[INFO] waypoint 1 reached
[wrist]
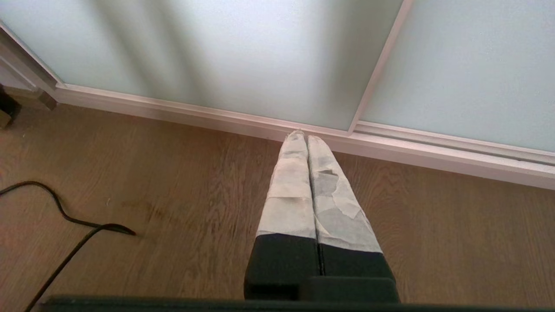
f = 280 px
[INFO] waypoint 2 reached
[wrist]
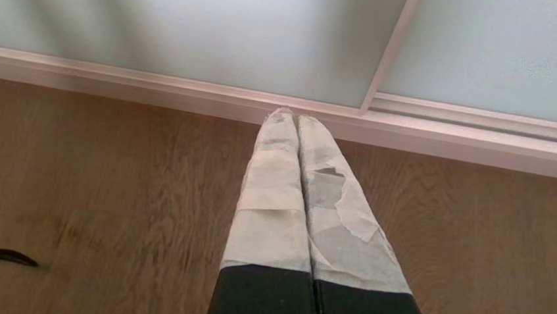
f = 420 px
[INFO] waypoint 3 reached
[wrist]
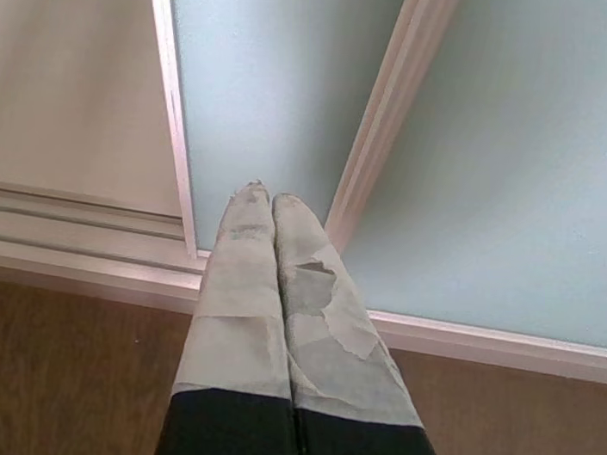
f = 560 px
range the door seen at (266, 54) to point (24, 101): 46.2 cm
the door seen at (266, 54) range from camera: 34.6 cm
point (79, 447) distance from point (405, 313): 39.1 cm
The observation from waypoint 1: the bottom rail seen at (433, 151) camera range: 68.5 cm
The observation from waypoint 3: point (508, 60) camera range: 33.0 cm
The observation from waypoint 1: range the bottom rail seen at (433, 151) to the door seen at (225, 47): 54.3 cm
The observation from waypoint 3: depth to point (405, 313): 64.8 cm
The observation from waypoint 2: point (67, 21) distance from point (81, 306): 43.7 cm
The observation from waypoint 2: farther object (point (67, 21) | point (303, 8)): point (67, 21)
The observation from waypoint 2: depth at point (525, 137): 69.7 cm
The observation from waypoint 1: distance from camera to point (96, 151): 76.2 cm
